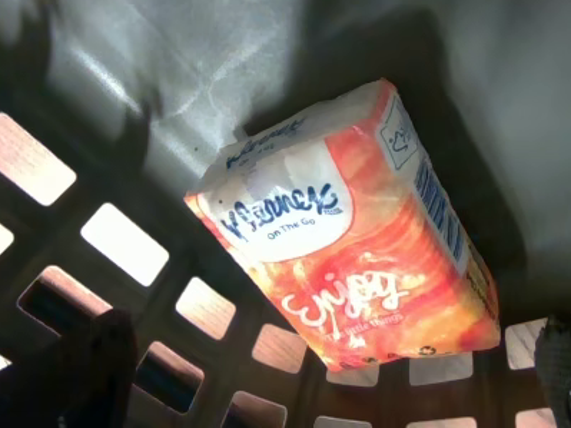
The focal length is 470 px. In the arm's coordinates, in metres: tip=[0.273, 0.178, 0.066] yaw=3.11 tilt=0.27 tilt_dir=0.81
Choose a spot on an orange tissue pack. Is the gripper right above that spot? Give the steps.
Orange tissue pack: at (319, 201)
Going straight down, the gripper lands at: (343, 264)
Offset right in the image ≈ -0.006 m
Offset up in the image ≈ 0.018 m
Image right, in the arm's axes = (cos(yaw), sin(yaw)) = (cos(3.11), sin(3.11)) = (-1.000, 0.032)
Image up, in the arm's axes = (-sin(yaw), cos(yaw)) = (-0.032, -1.000)
Move = offset right × image right + offset up × image up = -0.006 × (-1.000, 0.032) + 0.018 × (-0.032, -1.000) = (0.005, -0.018) m
Goal = tip + move = (0.273, 0.178) + (0.005, -0.018) = (0.278, 0.160) m
Length of the move = √(0.005² + (-0.018)²) = 0.019 m
Lined up (within 0.02 m)? 0.019 < 0.02, so yes
